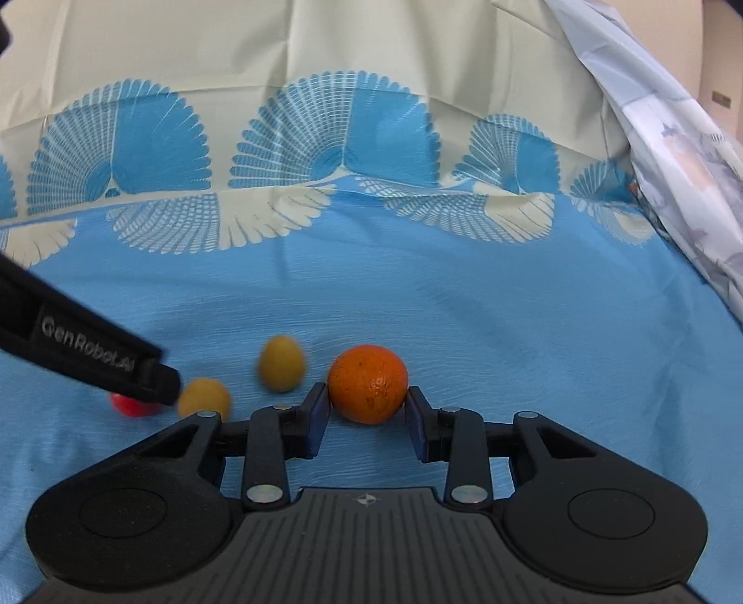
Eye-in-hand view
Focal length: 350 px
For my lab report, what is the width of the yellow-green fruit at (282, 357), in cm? Approx. 2.3cm
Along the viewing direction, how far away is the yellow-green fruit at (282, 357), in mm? Approx. 163mm
